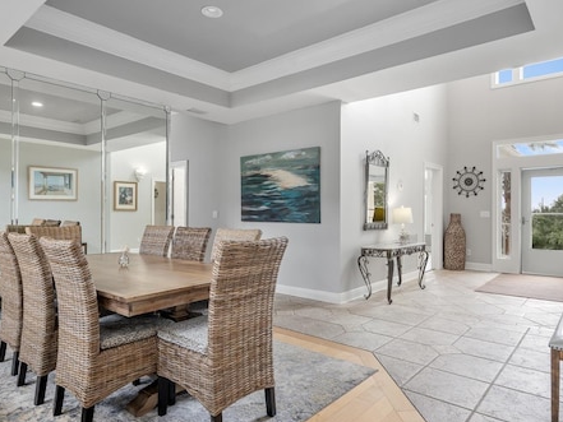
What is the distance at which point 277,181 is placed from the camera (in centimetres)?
533

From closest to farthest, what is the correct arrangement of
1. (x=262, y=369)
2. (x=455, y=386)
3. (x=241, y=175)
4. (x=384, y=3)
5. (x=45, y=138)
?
(x=262, y=369) < (x=455, y=386) < (x=384, y=3) < (x=45, y=138) < (x=241, y=175)

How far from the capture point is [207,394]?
6.18ft

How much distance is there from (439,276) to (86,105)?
19.8 feet

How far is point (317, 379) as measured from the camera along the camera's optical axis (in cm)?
266

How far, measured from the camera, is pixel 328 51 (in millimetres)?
4006

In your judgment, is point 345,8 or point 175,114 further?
point 175,114

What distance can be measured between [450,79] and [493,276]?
444 centimetres

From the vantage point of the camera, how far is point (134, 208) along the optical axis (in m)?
4.89

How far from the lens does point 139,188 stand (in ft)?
16.1

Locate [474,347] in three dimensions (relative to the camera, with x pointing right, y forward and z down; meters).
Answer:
(1.66, 3.22, 1.17)

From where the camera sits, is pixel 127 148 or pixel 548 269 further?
pixel 548 269

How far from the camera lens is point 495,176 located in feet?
23.7

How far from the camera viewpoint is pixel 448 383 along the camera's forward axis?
257 cm

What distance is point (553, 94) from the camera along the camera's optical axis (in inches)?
259

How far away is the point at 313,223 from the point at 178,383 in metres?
3.17

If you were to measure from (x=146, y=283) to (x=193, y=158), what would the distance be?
160 inches

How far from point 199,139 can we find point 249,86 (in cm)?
154

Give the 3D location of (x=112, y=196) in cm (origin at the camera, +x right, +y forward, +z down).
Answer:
(-201, 471, -17)

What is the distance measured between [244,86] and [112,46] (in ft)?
5.11

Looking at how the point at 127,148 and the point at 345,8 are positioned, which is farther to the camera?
the point at 127,148

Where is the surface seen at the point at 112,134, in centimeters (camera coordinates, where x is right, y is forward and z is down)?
(-202, 473, -92)

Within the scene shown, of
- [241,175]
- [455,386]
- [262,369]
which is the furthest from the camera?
[241,175]
